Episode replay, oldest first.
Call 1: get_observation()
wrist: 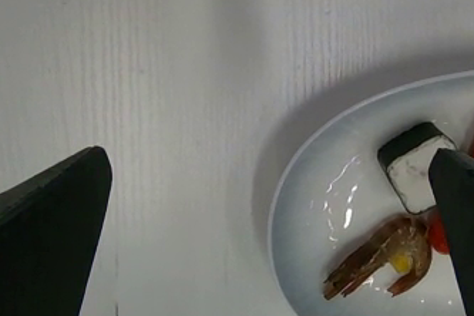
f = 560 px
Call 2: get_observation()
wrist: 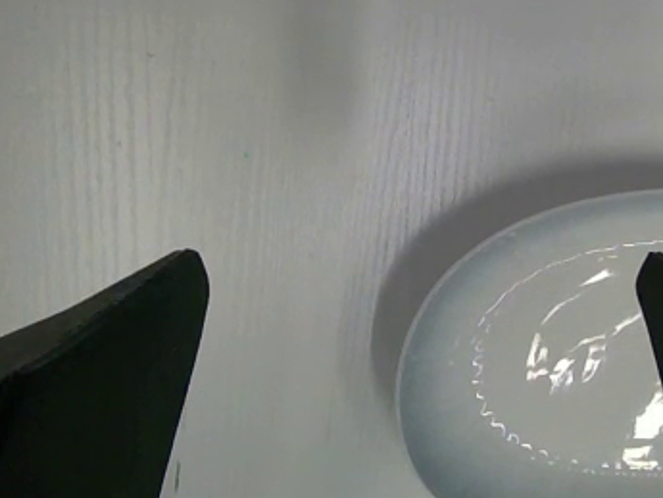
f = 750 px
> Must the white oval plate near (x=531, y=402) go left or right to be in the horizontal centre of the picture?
Left.
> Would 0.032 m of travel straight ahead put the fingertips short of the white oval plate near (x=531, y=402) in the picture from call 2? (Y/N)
Y.
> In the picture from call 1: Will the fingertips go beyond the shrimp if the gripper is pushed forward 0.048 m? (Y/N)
N.
